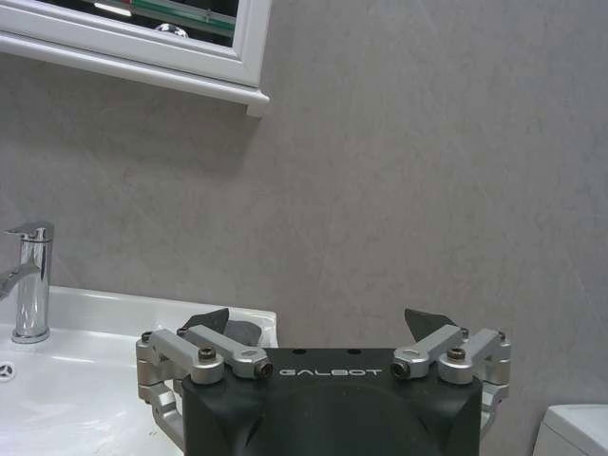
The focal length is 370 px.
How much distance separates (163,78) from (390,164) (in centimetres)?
43.6

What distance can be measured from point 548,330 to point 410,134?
0.555 meters

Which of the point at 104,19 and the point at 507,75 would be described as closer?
the point at 104,19

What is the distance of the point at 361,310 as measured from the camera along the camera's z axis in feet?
2.518

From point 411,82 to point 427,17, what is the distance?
0.410 ft

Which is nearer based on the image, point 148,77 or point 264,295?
point 148,77

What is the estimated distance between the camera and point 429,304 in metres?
0.788

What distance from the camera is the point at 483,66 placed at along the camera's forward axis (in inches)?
28.90

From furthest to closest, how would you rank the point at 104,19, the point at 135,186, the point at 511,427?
1. the point at 511,427
2. the point at 135,186
3. the point at 104,19

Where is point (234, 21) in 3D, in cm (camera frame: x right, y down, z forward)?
(-10.4, -33.2, 58.3)

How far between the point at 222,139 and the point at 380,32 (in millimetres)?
359

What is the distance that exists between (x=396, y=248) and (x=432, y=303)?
0.492 feet

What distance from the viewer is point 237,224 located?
0.699 m

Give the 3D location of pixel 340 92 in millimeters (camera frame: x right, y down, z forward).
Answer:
(77, -260, 697)

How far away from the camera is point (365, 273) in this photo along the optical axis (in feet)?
2.482

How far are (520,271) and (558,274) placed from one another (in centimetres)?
9.6

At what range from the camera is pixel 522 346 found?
2.729ft

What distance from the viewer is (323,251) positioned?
2.414ft

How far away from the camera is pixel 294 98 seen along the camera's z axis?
68.4 cm

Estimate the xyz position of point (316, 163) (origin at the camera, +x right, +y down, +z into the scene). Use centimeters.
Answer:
(3.3, -12.7, 70.9)

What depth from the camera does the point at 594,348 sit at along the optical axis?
2.812ft

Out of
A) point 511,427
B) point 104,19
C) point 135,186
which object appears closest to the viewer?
point 104,19

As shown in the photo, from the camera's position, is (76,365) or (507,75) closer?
(76,365)
